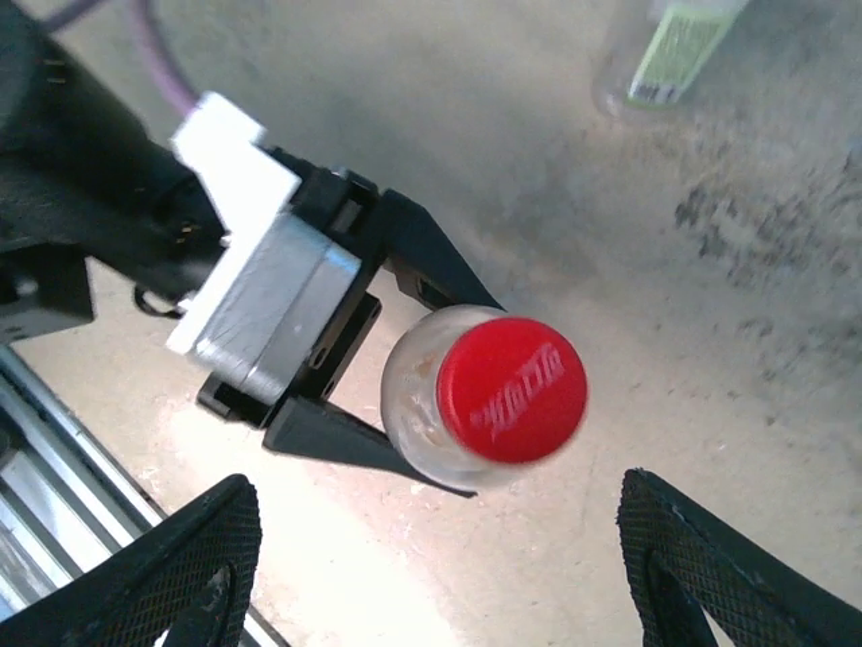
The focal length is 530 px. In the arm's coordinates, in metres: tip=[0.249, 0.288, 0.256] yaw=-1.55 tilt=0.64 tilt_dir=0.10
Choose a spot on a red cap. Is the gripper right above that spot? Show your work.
Red cap: at (513, 378)
Where the gripper would land: (466, 431)
Gap right in the image ~ 0.014 m
Gap up in the image ~ 0.023 m
Image right, in the arm's axes = (cos(yaw), sin(yaw)) = (cos(-1.55), sin(-1.55)) = (0.021, -1.000)
Image up, in the arm's axes = (-sin(yaw), cos(yaw)) = (1.000, 0.021)
Move = gap right * image right + gap up * image up = 0.014 * (0.021, -1.000) + 0.023 * (1.000, 0.021) = (0.023, -0.014) m
New position = tip + move = (0.249, 0.288) + (0.023, -0.014) = (0.272, 0.274) m
Length of the move = sqrt(0.023**2 + (-0.014)**2) = 0.027 m
Lined up (within 0.02 m)? 0.027 >= 0.02, so no
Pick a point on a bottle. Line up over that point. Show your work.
Bottle: at (482, 390)
Where the gripper would land: (466, 431)
Gap right in the image ~ 0.008 m
Gap up in the image ~ 0.021 m
Image right, in the arm's axes = (cos(yaw), sin(yaw)) = (cos(-1.55), sin(-1.55)) = (0.021, -1.000)
Image up, in the arm's axes = (-sin(yaw), cos(yaw)) = (1.000, 0.021)
Move = gap right * image right + gap up * image up = 0.008 * (0.021, -1.000) + 0.021 * (1.000, 0.021) = (0.021, -0.008) m
New position = tip + move = (0.249, 0.288) + (0.021, -0.008) = (0.270, 0.280) m
Length of the move = sqrt(0.021**2 + (-0.008)**2) = 0.022 m
Lined up before the move (within 0.02 m)? 0.022 >= 0.02, so no
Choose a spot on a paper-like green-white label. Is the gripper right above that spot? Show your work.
Paper-like green-white label: at (690, 33)
Where the gripper would land: (466, 431)
Gap right in the image ~ 0.120 m
Gap up in the image ~ 0.203 m
Image right, in the arm's axes = (cos(yaw), sin(yaw)) = (cos(-1.55), sin(-1.55)) = (0.021, -1.000)
Image up, in the arm's axes = (-sin(yaw), cos(yaw)) = (1.000, 0.021)
Move = gap right * image right + gap up * image up = 0.120 * (0.021, -1.000) + 0.203 * (1.000, 0.021) = (0.206, -0.116) m
New position = tip + move = (0.249, 0.288) + (0.206, -0.116) = (0.455, 0.172) m
Length of the move = sqrt(0.206**2 + (-0.116)**2) = 0.236 m
Lined up (within 0.02 m)? 0.236 >= 0.02, so no
